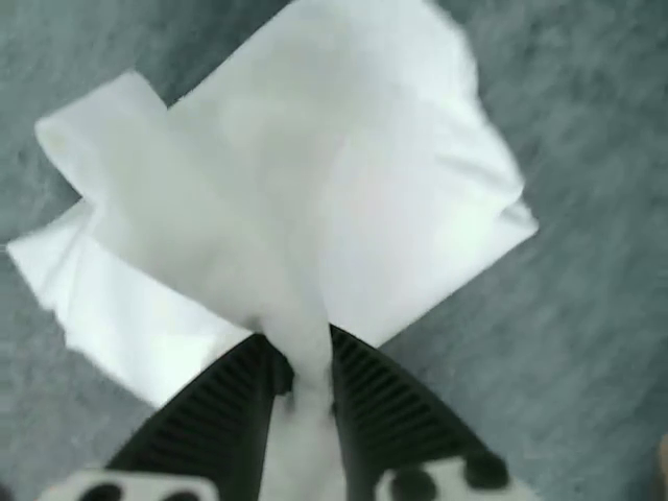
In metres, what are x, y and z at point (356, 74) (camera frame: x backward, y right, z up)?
(-0.173, 0.009, 0.065)

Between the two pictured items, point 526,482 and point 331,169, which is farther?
point 526,482

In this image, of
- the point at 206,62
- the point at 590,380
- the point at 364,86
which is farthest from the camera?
the point at 590,380

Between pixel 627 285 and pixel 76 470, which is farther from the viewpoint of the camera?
pixel 76 470

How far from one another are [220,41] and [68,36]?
0.064 metres

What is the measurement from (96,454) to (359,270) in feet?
0.560

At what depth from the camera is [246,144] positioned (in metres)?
0.178

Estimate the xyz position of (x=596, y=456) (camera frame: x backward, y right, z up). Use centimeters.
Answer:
(-23.1, 12.9, -10.0)

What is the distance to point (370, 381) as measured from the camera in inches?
3.94

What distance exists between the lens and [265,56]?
17.9cm

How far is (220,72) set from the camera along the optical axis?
7.26 inches

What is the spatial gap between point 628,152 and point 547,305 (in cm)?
7.3

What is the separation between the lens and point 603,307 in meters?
0.214

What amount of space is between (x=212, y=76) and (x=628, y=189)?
0.589 ft

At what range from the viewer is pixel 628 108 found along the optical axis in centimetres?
19.5

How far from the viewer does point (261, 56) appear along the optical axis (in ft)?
0.591

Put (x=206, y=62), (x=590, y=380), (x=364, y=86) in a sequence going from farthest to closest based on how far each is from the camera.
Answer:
(x=590, y=380) → (x=206, y=62) → (x=364, y=86)

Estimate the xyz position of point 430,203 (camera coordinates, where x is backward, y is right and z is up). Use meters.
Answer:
(-0.181, 0.038, 0.019)

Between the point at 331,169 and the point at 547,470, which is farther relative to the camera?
the point at 547,470

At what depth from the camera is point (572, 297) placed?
0.702 feet

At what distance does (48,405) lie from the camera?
0.235 m

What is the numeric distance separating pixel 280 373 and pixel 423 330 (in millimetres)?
119

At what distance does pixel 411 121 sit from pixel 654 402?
0.179 m
